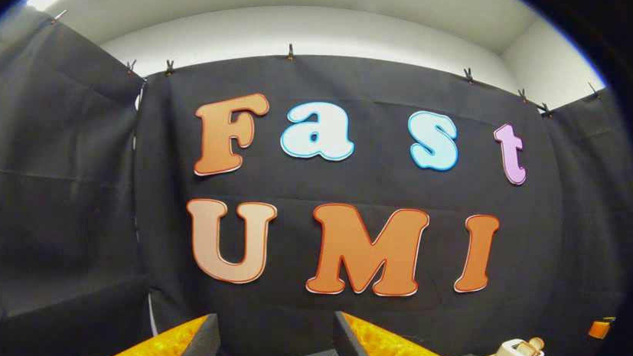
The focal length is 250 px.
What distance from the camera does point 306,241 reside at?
0.641 m

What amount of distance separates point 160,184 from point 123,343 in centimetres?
64.9

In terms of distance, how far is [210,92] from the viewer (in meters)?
0.766

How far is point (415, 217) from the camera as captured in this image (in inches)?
25.81

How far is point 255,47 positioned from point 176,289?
3.525 ft

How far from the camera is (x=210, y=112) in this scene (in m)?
0.737

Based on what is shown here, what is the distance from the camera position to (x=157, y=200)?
0.683m

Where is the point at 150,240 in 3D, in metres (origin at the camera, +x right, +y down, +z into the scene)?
(-0.548, 0.220, 0.651)

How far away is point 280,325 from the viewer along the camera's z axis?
590mm

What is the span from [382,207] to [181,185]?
0.606 m

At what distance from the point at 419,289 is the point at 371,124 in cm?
57.4

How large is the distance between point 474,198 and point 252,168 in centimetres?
71.4

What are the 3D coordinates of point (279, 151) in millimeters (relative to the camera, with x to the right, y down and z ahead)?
(-105, -90, 706)

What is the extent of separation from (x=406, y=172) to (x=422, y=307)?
1.512ft

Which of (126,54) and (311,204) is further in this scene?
(126,54)

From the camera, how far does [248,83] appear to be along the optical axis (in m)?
0.776

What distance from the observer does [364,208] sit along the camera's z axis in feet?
2.163

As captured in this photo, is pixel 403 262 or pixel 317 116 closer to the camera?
pixel 403 262

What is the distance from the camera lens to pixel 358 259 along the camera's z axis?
62.4 cm

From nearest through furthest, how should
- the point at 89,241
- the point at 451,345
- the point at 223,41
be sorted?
the point at 89,241
the point at 451,345
the point at 223,41

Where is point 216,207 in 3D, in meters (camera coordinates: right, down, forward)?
(-0.290, 0.092, 0.662)

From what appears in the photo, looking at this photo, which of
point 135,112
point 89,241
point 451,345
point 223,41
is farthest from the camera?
point 223,41
